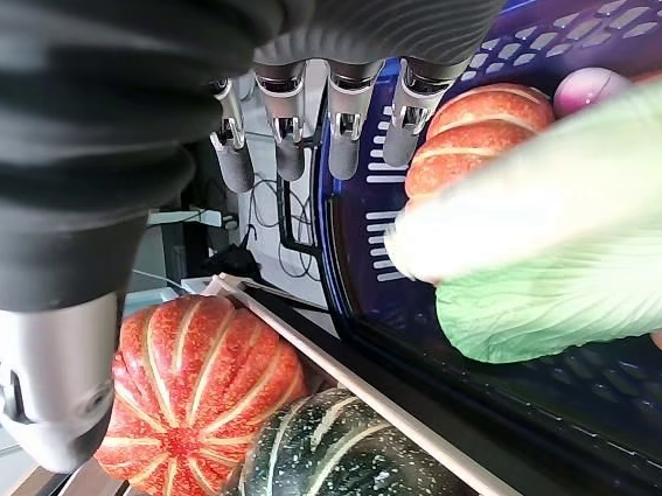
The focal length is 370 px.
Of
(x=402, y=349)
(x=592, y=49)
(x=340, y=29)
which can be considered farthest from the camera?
(x=402, y=349)

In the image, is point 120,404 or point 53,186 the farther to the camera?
point 120,404

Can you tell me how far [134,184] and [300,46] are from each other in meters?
0.045

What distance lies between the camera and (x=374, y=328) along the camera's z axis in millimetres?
411

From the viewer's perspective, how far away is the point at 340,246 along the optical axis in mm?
432

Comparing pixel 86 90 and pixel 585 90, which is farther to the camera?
pixel 585 90

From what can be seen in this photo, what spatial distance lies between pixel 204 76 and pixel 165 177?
0.055ft

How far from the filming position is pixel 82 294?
0.196 ft

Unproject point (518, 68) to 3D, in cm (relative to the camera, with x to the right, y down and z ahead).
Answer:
(15.8, -15.1, 32.8)

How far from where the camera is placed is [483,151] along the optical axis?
11.69 inches

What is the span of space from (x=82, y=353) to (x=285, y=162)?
11.5 centimetres

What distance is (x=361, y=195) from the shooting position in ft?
1.407

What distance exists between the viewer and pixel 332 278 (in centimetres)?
43.1

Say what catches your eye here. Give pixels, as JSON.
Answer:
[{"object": "orange ribbed pumpkin", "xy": [475, 131]}]

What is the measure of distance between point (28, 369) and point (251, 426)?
0.318 metres

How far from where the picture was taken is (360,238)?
17.28 inches

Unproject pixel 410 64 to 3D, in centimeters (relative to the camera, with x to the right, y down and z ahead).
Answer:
(2.5, -5.7, 12.0)

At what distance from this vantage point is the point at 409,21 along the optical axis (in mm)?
79
